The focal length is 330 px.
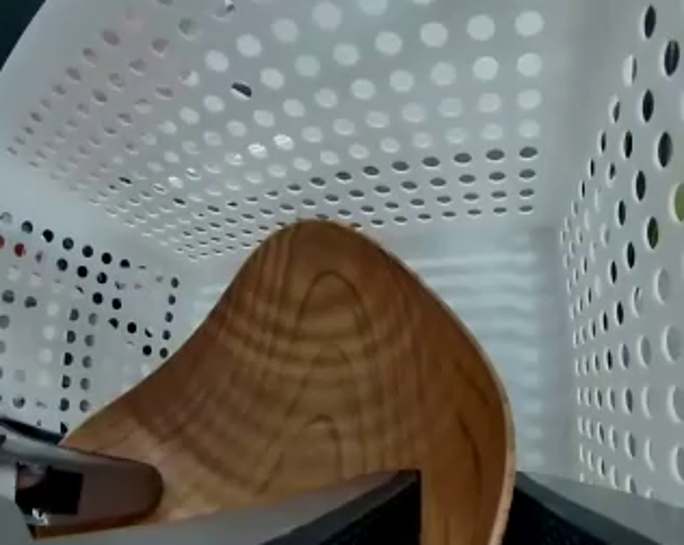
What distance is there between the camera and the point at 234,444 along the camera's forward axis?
18.4cm

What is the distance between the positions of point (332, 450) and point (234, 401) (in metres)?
0.07

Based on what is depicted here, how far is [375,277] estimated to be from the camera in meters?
0.17

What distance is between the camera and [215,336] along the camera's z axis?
0.21 metres

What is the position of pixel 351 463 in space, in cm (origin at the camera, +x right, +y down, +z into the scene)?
(0.0, 9.6, 15.4)

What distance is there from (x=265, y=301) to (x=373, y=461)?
0.11 meters

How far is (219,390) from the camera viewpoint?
0.20 meters

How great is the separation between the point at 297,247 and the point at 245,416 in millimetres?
103

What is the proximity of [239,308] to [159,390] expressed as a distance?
70 mm

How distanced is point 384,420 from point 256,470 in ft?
0.28

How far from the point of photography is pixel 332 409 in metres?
0.17

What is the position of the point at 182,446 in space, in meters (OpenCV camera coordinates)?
(-0.101, 0.099, 0.186)

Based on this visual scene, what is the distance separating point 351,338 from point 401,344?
35 mm

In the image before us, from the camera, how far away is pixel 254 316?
206 mm

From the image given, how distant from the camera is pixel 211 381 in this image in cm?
20.0

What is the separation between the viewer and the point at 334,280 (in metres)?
0.19

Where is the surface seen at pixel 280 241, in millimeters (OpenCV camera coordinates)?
(-36, -18, 200)

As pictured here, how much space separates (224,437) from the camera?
18.6cm
